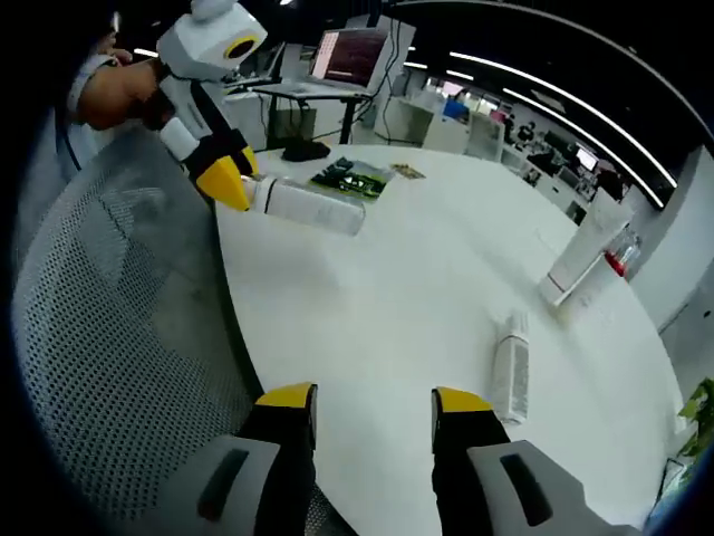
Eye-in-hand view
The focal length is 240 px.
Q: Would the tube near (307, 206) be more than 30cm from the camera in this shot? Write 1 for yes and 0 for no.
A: 0
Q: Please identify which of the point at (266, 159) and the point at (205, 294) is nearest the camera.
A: the point at (205, 294)
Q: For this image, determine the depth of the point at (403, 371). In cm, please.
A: 17.7cm
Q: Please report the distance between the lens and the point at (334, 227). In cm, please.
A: 19.3cm
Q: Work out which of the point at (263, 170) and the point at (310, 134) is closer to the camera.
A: the point at (263, 170)
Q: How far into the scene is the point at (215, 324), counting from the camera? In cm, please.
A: 17.2cm
